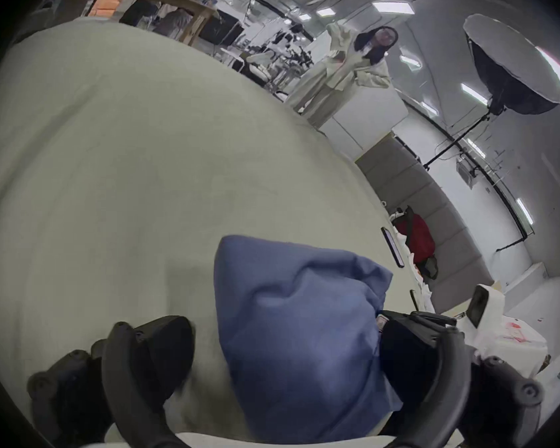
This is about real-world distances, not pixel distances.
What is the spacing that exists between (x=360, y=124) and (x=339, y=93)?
1910 mm

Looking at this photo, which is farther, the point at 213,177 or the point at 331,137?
the point at 331,137

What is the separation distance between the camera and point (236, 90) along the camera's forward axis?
1.417ft

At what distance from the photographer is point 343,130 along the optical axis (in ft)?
9.50

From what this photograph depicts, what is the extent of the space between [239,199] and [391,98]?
356.9cm

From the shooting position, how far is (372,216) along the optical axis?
602 millimetres

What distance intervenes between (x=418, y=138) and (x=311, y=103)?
255.84 inches

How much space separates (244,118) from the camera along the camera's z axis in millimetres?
335

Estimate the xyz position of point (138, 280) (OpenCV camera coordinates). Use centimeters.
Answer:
(-7.9, 3.0, 8.3)

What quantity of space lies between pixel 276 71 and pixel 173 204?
13.069 feet

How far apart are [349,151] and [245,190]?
3.55 meters

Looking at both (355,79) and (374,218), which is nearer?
(374,218)

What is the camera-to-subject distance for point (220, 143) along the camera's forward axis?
22.4 centimetres

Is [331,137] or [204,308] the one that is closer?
[204,308]

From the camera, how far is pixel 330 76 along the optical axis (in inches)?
45.39

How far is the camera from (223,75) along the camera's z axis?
461mm

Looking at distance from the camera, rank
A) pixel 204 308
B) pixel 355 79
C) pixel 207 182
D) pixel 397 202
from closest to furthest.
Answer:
pixel 204 308, pixel 207 182, pixel 397 202, pixel 355 79

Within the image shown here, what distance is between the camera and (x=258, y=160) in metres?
0.26

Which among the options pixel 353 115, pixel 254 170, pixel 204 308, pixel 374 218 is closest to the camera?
pixel 204 308

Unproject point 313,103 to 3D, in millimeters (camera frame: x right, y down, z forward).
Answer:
(266, -1011, 1363)

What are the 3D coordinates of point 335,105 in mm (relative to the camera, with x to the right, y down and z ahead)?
(455, -1011, 1364)

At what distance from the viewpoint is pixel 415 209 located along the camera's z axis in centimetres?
85.2

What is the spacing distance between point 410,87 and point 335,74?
7628mm
